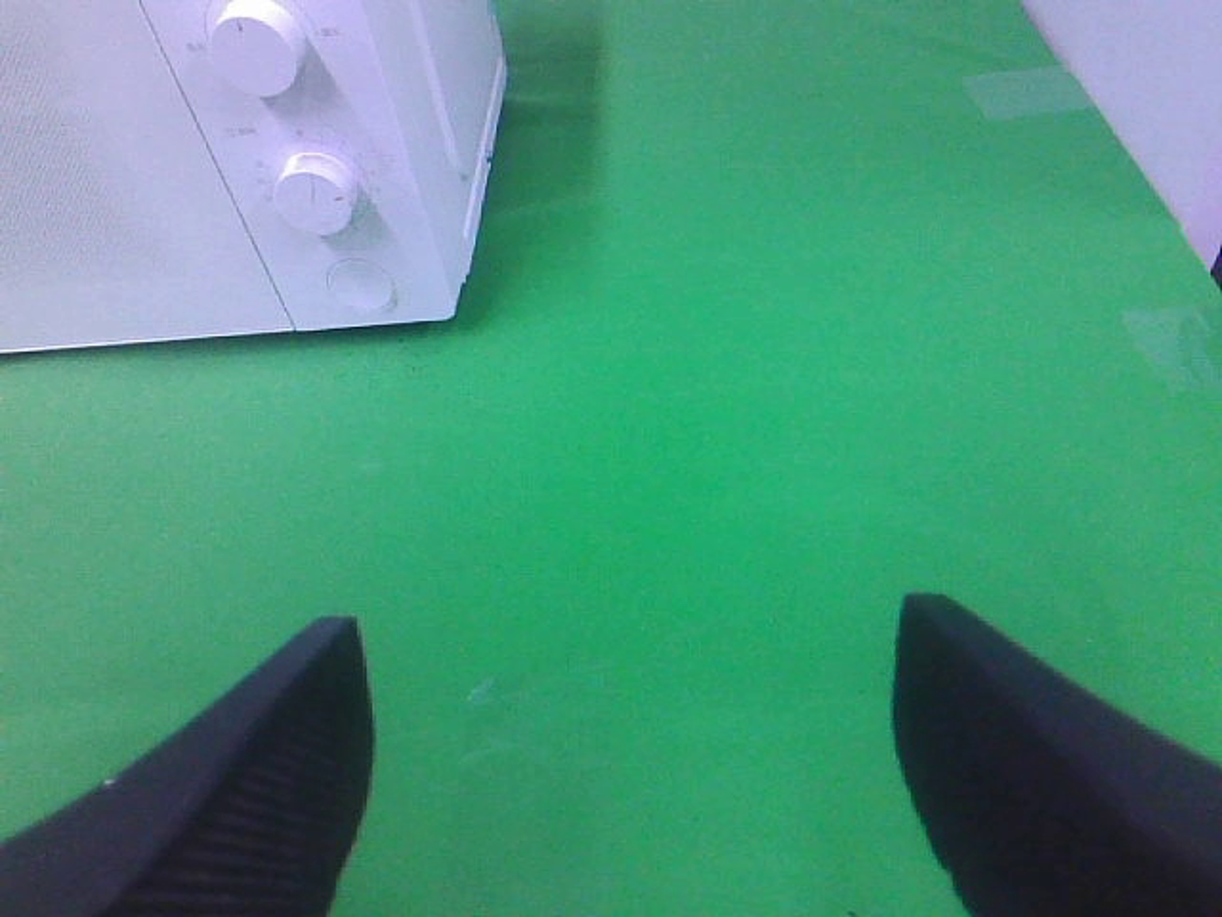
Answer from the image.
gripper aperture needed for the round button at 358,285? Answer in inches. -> 1.4
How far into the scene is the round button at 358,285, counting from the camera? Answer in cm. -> 51.4
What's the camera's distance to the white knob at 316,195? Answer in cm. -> 45.3
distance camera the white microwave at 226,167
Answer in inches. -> 18.2
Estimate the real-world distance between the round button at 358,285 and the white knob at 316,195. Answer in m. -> 0.069
